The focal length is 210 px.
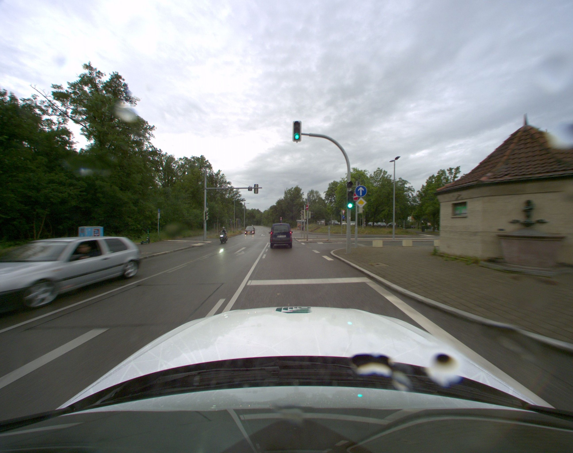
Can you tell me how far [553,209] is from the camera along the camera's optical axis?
6.00 metres

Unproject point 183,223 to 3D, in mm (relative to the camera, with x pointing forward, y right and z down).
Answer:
(34232, -17117, -256)

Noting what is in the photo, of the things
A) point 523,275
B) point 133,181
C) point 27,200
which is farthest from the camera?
point 133,181

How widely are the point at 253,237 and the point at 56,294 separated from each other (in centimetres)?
2430

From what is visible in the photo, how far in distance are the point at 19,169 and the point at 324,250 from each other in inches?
832

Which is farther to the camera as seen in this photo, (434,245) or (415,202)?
(415,202)

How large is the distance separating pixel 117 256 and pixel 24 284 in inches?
76.3

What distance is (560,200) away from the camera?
19.4 ft

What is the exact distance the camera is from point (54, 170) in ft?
66.3

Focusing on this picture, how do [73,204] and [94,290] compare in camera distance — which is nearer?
[94,290]

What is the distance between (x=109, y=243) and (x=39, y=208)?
18.3 metres

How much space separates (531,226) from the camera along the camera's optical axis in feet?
20.5

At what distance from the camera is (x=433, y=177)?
34.7m

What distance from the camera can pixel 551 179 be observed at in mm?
5931

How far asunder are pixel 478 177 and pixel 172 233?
1069 inches

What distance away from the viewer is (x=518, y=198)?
6473 millimetres

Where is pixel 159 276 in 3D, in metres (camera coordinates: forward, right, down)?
(6.88, -4.19, 1.62)

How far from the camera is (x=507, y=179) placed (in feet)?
21.2

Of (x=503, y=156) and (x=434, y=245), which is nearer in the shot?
(x=503, y=156)

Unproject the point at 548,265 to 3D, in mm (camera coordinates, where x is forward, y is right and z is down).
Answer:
(5807, 6995, 1063)

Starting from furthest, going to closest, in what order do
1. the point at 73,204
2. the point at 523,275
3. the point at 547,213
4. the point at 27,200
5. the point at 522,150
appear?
1. the point at 73,204
2. the point at 27,200
3. the point at 522,150
4. the point at 547,213
5. the point at 523,275

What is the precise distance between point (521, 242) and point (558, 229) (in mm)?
1053

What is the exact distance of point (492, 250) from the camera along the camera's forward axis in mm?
6855
